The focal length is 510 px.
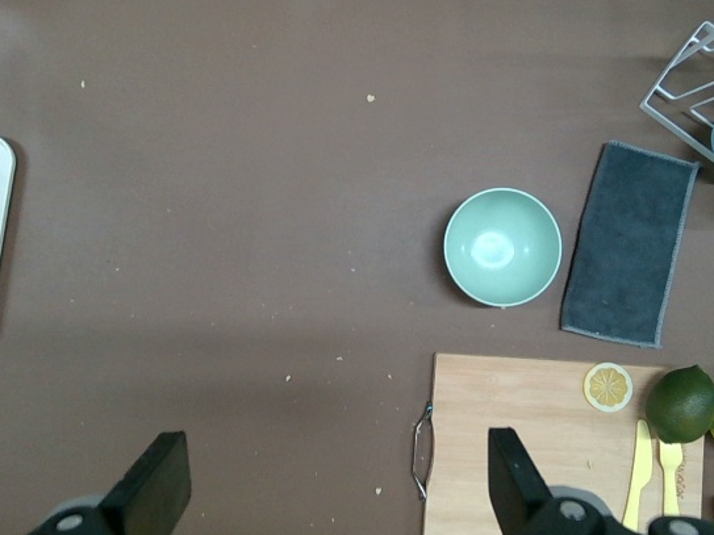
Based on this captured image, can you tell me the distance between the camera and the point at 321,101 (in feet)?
2.04

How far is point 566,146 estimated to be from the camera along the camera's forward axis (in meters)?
0.61

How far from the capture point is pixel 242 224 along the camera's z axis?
24.53 inches

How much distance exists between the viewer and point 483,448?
0.60m

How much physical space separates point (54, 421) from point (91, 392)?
0.06 m

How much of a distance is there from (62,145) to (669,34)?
77.0 cm

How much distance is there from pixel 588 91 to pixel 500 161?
0.468ft

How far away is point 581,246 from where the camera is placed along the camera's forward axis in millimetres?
608

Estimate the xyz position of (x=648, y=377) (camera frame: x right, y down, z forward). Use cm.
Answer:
(35.1, 13.3, 60.0)

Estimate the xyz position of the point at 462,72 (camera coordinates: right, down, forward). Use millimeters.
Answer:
(131, -242, 619)

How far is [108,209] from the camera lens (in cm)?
62.8

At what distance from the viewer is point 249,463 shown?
619 millimetres

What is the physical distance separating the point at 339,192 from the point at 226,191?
13.8 cm

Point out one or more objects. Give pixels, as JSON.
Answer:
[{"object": "cutting board", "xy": [542, 462]}]

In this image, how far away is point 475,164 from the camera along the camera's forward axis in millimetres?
617
